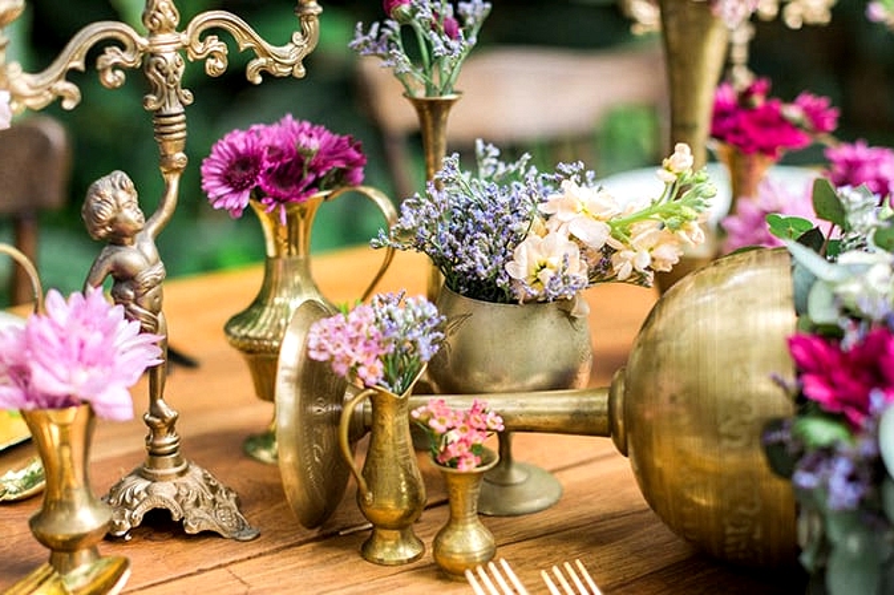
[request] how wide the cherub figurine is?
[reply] 1.7 inches
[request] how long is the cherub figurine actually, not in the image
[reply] 6.0 inches
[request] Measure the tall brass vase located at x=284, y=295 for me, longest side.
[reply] 7.2 inches
